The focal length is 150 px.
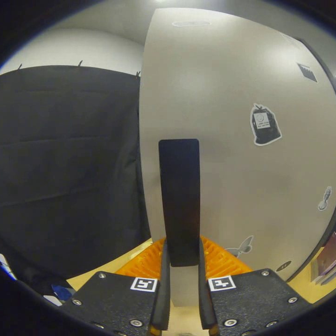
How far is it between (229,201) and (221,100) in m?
0.125

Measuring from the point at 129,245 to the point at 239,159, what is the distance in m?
1.328

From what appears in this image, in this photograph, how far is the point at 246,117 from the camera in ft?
0.463

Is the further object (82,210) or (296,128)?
(82,210)

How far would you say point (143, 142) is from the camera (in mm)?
144

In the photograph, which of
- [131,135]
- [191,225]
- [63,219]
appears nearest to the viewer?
[191,225]

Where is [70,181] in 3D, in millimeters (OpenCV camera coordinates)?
(-672, 97, 889)

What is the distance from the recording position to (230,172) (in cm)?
14.8

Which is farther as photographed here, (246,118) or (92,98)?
(92,98)

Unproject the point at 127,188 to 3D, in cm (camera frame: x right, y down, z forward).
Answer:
(-32.7, 18.2, 119.0)

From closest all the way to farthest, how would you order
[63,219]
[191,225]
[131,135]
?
[191,225] → [63,219] → [131,135]

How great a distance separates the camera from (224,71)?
13.7 centimetres

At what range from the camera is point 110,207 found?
1099 mm

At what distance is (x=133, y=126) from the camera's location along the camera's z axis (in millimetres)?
1290

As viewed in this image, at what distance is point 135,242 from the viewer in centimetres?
117.3

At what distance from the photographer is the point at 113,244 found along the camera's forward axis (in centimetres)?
106.3

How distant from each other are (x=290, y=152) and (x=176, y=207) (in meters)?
0.154

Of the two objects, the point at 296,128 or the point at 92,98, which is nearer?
the point at 296,128

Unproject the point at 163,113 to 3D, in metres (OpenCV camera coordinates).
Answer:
(-0.006, -0.061, 0.143)

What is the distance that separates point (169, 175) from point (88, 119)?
1139 mm

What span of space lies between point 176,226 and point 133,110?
1.386 m

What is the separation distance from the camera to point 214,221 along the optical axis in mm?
150

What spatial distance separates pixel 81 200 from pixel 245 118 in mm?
1107
